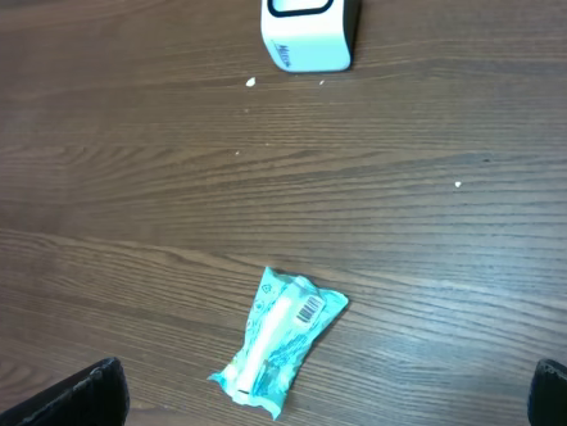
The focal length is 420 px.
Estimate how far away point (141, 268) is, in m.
0.474
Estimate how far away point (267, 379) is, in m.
0.356
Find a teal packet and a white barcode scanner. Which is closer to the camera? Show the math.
Teal packet: at (294, 309), depth ≈ 36.3 cm
White barcode scanner: at (308, 26), depth ≈ 40.6 cm
Depths: 36.3 < 40.6
Closer to the camera: teal packet
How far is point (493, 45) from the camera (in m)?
0.402
